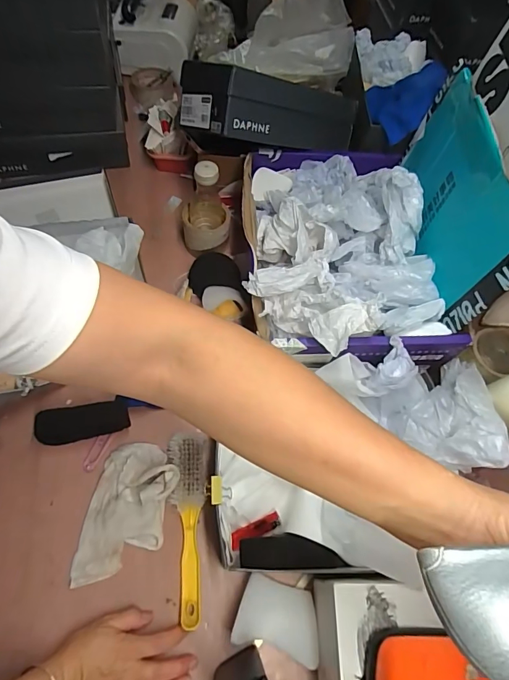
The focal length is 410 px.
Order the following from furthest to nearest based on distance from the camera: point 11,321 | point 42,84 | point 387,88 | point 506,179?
point 387,88 → point 42,84 → point 506,179 → point 11,321

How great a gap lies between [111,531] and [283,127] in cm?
67.1

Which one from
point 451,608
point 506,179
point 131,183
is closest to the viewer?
point 451,608

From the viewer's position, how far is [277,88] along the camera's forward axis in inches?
24.84

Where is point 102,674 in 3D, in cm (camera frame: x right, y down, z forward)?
(-16.9, 36.7, 48.6)

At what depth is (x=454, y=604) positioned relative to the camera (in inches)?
8.81

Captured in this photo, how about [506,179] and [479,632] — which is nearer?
[479,632]

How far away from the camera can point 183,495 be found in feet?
1.896

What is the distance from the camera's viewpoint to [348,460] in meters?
0.273

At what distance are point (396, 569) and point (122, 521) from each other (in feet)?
1.152

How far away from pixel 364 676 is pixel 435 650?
7.7cm

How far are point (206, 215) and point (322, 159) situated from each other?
240mm

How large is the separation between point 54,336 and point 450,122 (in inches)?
25.53

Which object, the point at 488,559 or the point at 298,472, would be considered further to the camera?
the point at 298,472

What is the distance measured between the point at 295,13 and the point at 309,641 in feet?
3.281

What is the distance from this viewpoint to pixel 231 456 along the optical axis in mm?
574

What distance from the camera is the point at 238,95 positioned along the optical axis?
1.966ft

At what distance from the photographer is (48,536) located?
56.7 centimetres

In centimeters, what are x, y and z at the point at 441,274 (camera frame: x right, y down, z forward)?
(28.3, -10.1, 61.8)

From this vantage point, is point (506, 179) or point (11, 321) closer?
point (11, 321)

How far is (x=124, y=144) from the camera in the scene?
0.810 meters

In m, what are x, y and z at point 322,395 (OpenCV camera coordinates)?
(0.046, 0.036, 0.281)

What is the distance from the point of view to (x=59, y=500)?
586 millimetres
